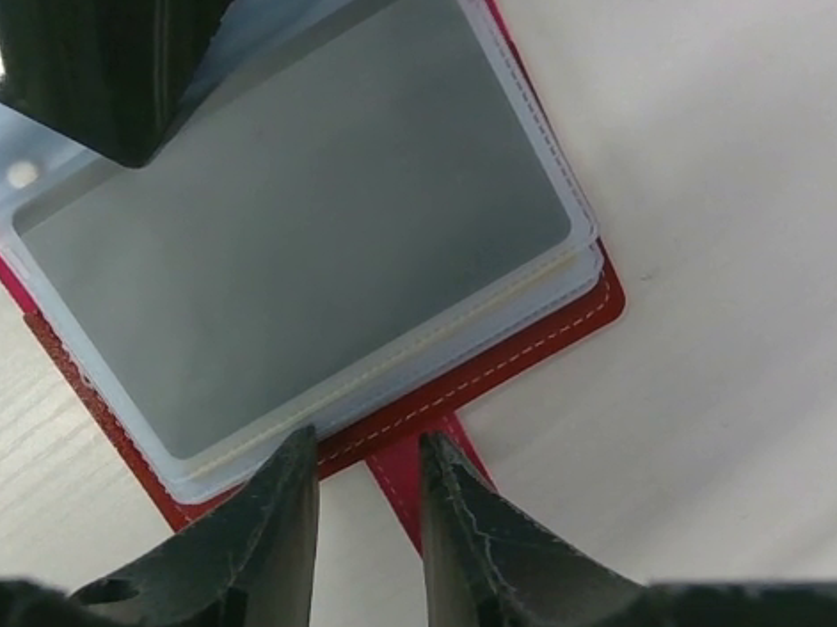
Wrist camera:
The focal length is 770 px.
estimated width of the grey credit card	5.2 centimetres
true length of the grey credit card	8.4 centimetres
